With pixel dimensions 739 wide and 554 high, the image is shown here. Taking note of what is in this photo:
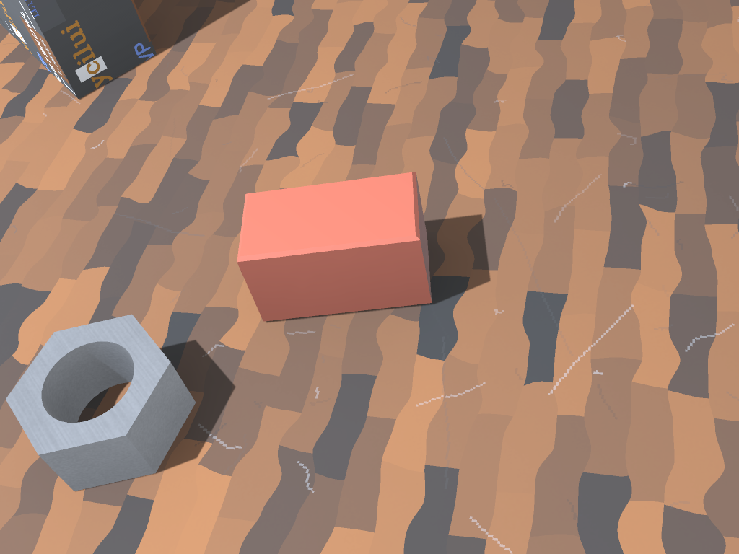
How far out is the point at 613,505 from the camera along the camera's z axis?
0.634 ft

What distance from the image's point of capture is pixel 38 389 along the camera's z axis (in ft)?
0.714

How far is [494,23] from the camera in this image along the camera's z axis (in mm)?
321

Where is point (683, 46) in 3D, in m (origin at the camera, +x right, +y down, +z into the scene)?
(0.110, -0.081, 0.294)

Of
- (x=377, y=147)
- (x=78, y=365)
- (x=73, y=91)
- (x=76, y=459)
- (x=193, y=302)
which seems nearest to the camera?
(x=76, y=459)

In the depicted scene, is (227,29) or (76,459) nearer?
(76,459)

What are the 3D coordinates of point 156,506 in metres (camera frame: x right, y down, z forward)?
(-0.054, 0.058, 0.213)

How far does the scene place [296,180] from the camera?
283 millimetres

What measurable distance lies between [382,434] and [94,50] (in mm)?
205

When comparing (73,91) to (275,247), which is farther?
(73,91)

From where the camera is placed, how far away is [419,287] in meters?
0.233

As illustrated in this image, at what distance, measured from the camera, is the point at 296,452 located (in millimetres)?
216

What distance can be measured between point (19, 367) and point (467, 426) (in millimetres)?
136

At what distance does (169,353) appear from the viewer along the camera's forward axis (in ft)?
0.801

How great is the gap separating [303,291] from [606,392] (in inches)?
3.37

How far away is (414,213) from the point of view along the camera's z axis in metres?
0.223

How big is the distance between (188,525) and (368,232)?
0.286ft
